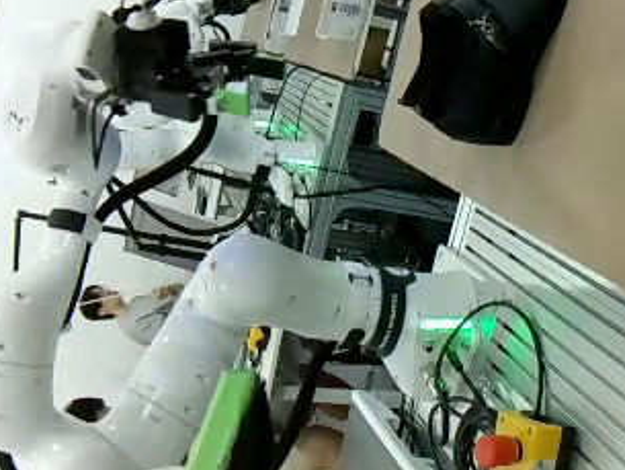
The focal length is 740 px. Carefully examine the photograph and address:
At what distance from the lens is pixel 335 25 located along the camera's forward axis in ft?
6.937

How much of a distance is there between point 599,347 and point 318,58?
1686mm

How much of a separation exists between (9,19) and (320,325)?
4556 millimetres

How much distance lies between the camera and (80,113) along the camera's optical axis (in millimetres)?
800

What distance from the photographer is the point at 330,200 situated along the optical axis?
6.979 feet

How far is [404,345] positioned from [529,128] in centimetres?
40.4

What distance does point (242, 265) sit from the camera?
36.68 inches

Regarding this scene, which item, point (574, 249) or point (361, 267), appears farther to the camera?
point (361, 267)

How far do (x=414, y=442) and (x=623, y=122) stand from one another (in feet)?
2.299

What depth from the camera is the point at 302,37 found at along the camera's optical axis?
252.9 cm

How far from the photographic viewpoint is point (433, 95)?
74.6 centimetres

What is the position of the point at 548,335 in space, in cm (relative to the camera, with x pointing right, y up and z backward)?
(28.4, -12.6, -86.7)

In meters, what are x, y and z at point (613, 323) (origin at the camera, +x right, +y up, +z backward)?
(0.318, -0.098, -0.743)

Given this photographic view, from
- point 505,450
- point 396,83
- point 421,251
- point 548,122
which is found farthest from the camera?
point 421,251

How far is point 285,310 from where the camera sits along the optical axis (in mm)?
965

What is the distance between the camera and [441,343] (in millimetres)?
1012

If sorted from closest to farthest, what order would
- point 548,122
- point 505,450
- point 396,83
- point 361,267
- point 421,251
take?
point 548,122 < point 505,450 < point 361,267 < point 396,83 < point 421,251

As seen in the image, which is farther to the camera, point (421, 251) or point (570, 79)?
point (421, 251)

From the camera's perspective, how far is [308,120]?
241.1 centimetres

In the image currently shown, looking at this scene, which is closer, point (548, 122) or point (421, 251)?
point (548, 122)

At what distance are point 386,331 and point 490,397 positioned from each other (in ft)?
0.550

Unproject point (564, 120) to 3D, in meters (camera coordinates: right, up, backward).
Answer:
(0.234, 0.107, -0.657)

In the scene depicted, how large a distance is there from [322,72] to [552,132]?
1.638 meters
